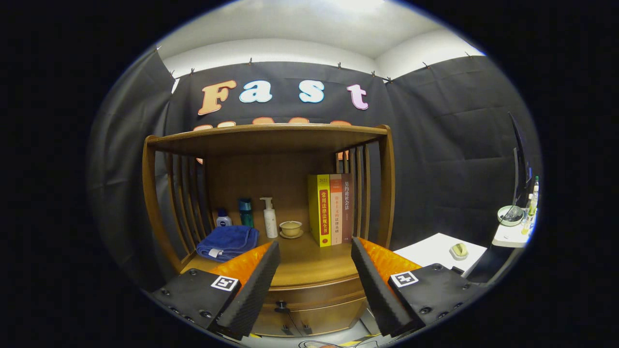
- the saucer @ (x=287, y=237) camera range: 59 centimeters.
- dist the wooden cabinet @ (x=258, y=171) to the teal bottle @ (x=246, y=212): 20 centimeters.
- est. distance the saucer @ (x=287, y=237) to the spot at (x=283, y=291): 31 centimeters.
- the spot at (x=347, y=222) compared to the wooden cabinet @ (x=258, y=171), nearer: The spot at (x=347, y=222).
